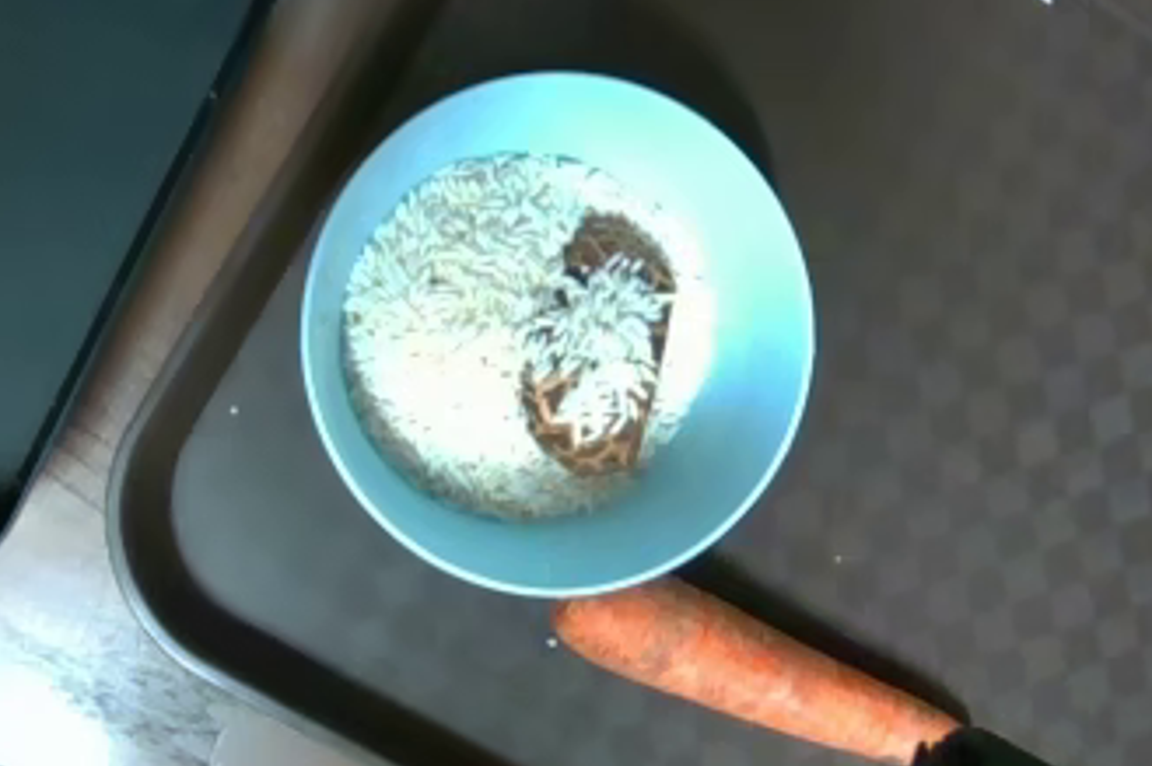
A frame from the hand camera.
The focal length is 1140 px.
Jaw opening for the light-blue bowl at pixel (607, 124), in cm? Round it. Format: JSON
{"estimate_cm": 12}
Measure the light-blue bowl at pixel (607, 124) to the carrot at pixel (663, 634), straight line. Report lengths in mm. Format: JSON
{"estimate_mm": 128}
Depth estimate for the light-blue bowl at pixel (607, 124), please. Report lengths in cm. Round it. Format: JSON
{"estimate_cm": 28}
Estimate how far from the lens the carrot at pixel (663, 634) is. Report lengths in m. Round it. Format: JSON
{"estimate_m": 0.29}
